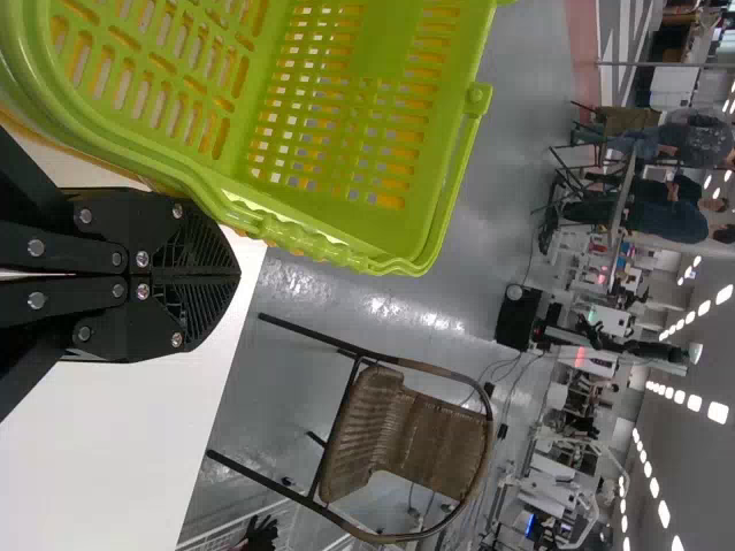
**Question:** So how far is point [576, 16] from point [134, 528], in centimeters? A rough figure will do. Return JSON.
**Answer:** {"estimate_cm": 497}

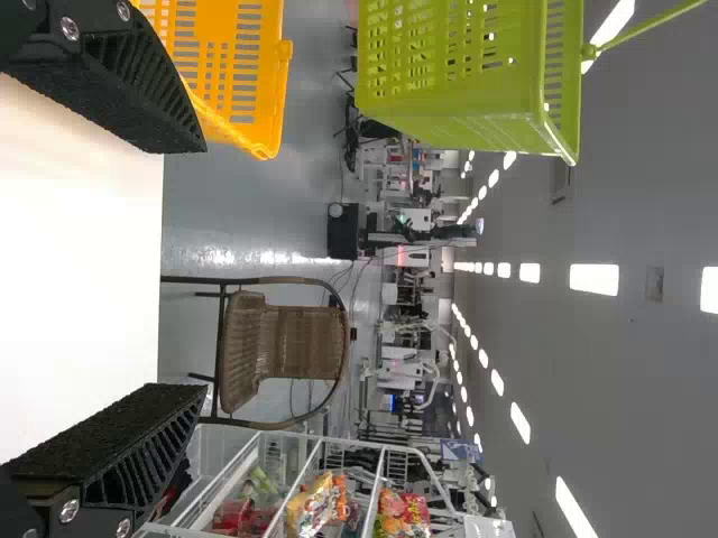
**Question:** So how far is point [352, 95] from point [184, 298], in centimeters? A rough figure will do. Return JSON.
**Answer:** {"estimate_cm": 399}

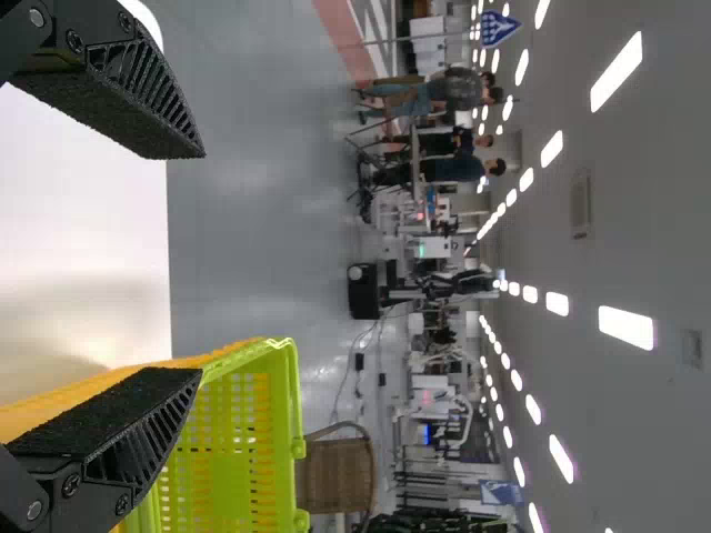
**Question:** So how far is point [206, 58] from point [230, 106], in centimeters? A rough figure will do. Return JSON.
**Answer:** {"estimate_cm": 27}

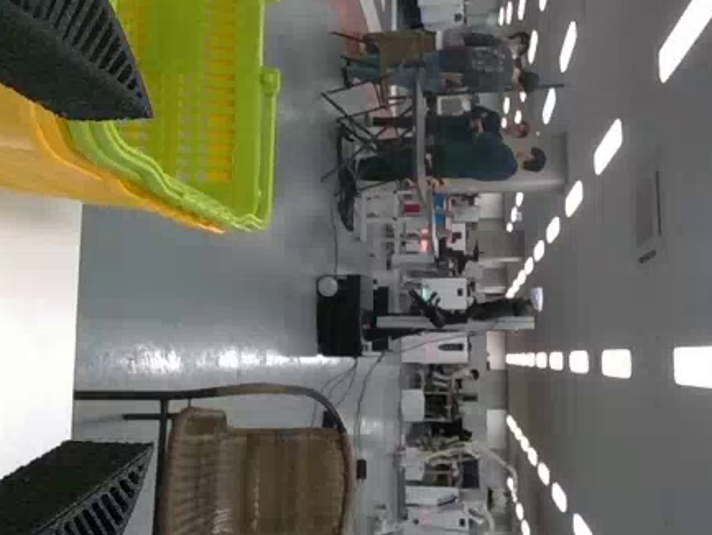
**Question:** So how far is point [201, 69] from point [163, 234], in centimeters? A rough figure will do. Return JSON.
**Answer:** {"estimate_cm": 188}

